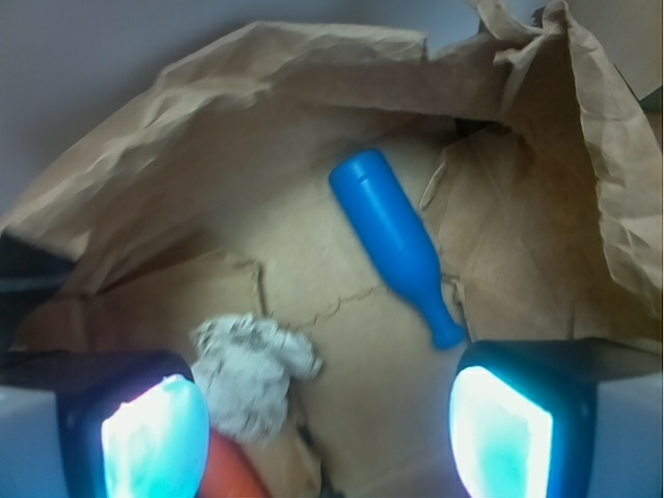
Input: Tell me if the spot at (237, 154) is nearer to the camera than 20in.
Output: yes
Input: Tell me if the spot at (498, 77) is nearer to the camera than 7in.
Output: yes
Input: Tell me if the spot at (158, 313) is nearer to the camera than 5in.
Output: no
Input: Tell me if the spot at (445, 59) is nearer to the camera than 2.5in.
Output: no
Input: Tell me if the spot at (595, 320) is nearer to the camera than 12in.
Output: yes
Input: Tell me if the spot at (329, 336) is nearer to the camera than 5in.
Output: no
